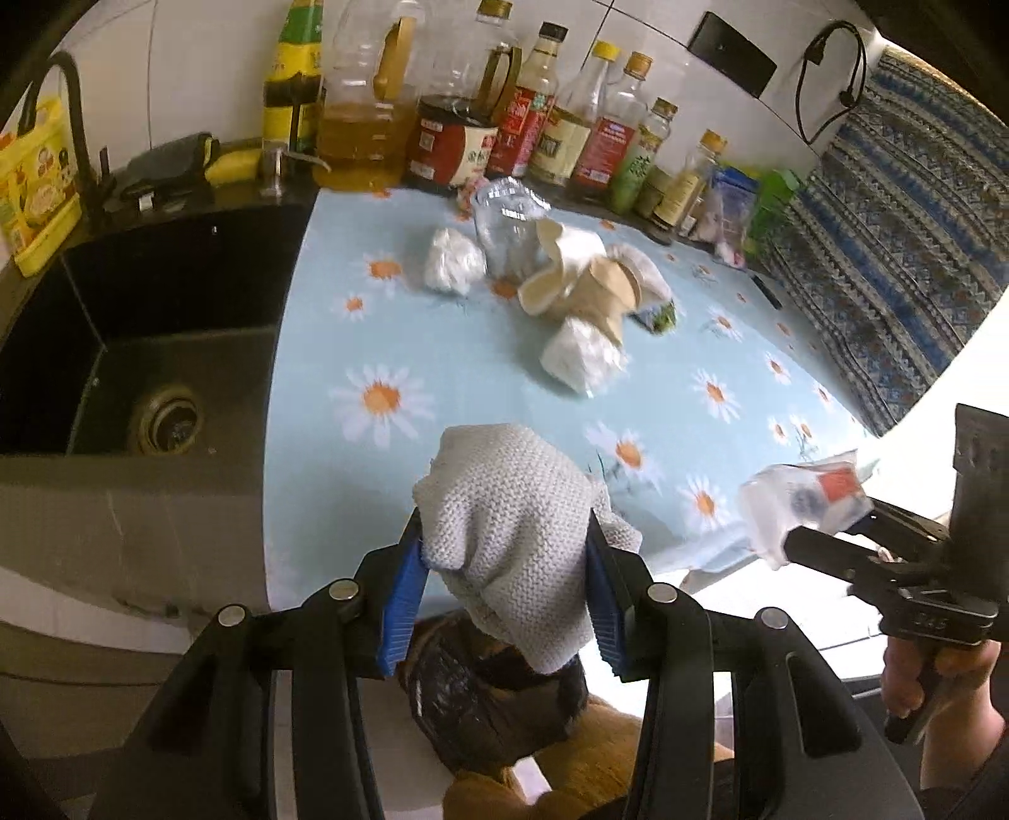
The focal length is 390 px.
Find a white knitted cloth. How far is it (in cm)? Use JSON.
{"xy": [502, 502], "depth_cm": 9.7}
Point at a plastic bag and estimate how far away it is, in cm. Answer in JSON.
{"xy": [821, 496], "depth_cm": 13.9}
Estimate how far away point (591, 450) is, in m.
0.265
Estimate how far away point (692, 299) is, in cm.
44.4
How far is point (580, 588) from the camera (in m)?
0.100
